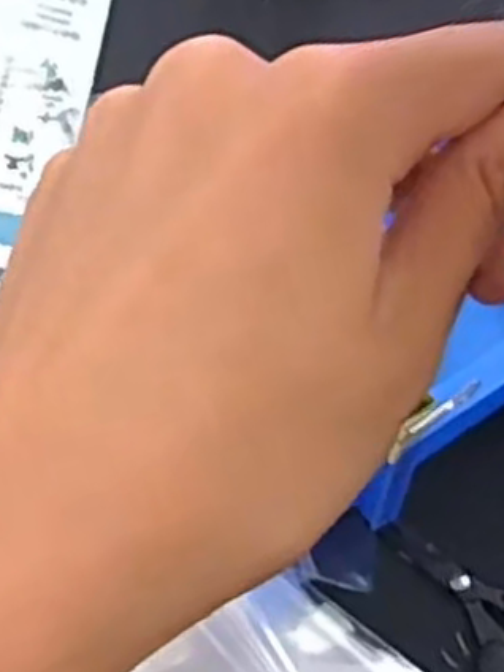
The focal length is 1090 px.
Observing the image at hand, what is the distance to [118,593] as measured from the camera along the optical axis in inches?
6.76

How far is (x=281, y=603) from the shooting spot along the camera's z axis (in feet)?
1.277

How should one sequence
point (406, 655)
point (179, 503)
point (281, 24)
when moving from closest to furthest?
point (179, 503) < point (406, 655) < point (281, 24)

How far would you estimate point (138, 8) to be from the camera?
0.556 meters

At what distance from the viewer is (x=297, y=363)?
175 millimetres

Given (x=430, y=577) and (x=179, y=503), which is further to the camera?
(x=430, y=577)

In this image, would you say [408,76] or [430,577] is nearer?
[408,76]

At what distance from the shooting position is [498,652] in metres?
0.386

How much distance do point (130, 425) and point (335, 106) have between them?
0.198ft

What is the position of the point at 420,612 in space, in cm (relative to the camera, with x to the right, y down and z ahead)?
(6.3, 10.2, 39.4)

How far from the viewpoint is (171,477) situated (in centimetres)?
17.2

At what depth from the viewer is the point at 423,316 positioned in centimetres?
19.4

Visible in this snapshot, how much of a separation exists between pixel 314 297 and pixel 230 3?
0.414 m

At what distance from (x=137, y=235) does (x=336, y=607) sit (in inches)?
9.67

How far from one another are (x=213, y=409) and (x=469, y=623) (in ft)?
0.832

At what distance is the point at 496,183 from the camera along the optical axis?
0.662ft

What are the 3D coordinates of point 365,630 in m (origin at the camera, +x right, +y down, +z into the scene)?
(0.041, 0.108, 0.390)

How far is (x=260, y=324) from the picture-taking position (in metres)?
0.174

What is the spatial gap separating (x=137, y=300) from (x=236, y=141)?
0.100ft

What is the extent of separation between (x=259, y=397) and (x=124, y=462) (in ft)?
0.078

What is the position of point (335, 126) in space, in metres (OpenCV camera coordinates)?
(0.013, -0.033, 0.176)

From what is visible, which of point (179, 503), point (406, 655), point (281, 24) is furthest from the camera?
point (281, 24)
